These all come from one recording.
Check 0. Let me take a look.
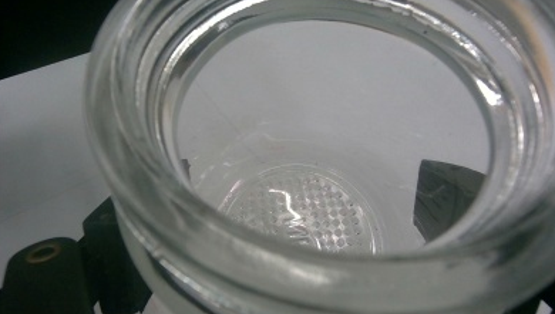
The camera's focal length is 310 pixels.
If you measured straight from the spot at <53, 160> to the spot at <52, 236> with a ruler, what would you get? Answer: 8.7 cm
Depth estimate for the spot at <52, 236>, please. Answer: 22.1 cm
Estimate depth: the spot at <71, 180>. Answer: 25.7 cm
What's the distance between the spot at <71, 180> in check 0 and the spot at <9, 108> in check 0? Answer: 16.7 cm
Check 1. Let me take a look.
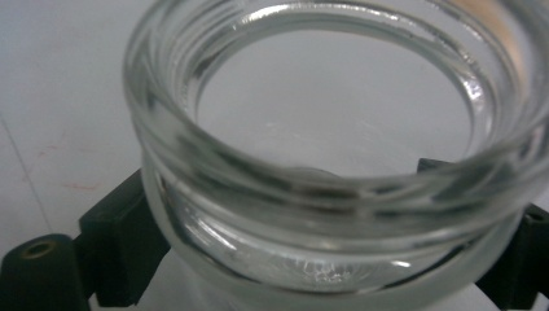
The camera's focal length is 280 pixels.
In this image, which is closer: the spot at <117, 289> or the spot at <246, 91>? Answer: the spot at <117, 289>
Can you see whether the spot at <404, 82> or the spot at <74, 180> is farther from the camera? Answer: the spot at <404, 82>
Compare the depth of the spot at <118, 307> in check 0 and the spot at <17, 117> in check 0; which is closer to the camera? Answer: the spot at <118, 307> in check 0
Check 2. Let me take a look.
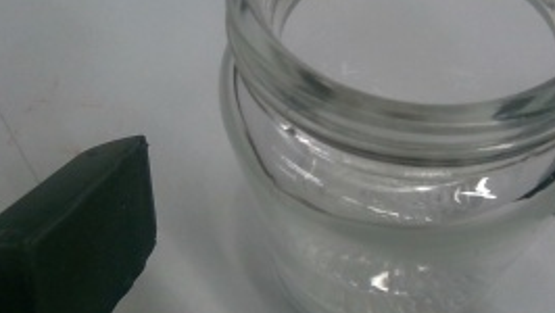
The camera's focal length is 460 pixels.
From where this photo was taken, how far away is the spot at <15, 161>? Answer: 18.3 cm
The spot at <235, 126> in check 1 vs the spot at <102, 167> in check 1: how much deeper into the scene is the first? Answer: 2.8 cm
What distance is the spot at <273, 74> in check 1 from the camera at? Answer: 19.9 cm
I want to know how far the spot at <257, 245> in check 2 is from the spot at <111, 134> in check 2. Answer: 7.7 cm
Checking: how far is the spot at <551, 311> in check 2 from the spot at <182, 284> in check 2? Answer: 11.3 cm
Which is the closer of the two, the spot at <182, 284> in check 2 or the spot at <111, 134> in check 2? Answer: the spot at <182, 284> in check 2
